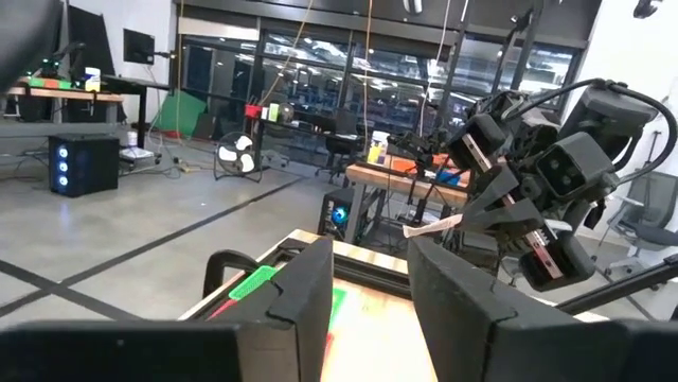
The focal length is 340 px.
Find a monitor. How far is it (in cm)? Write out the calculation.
Location: (140, 41)
Endpoints: (124, 46), (154, 46)
Size in the image = 154 - 124 = 30 px
Actual size ≈ 31.0 cm
Distance from the camera = focal length * actual size / size in the image = 340 * 31.0 / 30 = 351.3 cm
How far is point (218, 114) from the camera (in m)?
5.224
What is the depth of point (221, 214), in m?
3.210
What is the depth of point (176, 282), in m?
2.040
